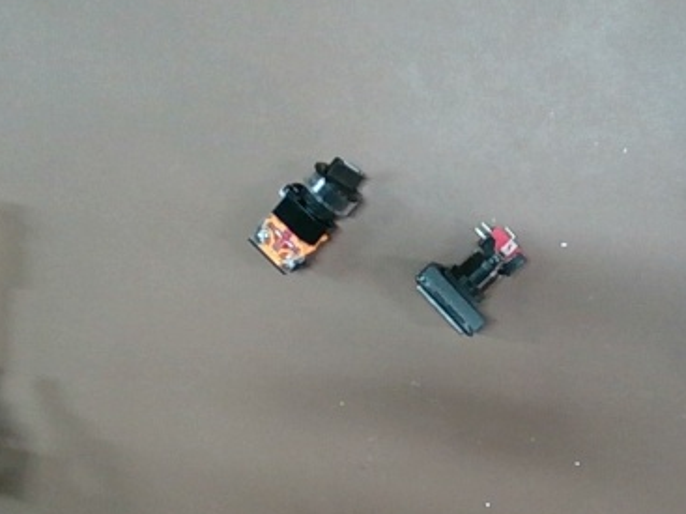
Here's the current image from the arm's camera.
Identify whichever of pixel [587, 103] and pixel [40, 328] lies farther from the camera. Reply in plain English. Answer: Pixel [40, 328], by depth.
Let me know the depth of pixel [202, 232]. Reply in plain English. Answer: 19.8 inches, roughly.
Quick one: depth of pixel [25, 385]? Reply in plain English. Answer: I'd say 21.9 inches.
How far does pixel [40, 328] sit from pixel [486, 453]? Reply in plain English. Answer: Around 13.2 inches.
please estimate depth for pixel [55, 257]
Reply in plain English. Answer: It's 21.0 inches away.
Estimate the camera's range to pixel [303, 36]. Reply in plain English. Answer: I'd say 18.5 inches.
Depth of pixel [486, 453] from the viewer? Reply in plain English. Answer: 18.5 inches, roughly.
